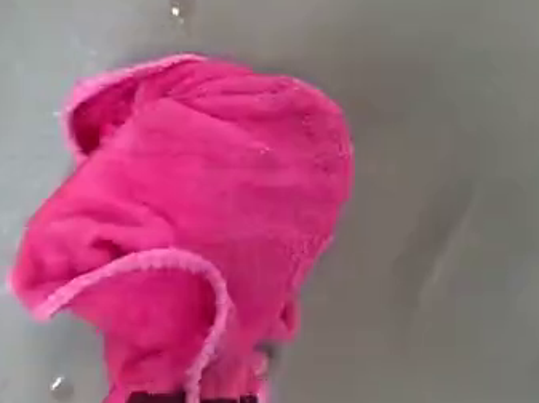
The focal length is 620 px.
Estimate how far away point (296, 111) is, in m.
0.200
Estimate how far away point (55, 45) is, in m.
0.213
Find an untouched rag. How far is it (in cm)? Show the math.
Pixel: (189, 223)
Endpoints: (33, 215), (297, 305)
Span in the image = sqrt((297 - 33)**2 + (305 - 215)**2) = 279 px
Physical span ~ 9.3 cm
Depth = focal length * physical span / span in the image = 620 * 9.3 / 279 = 20.7 cm
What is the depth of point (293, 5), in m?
0.217
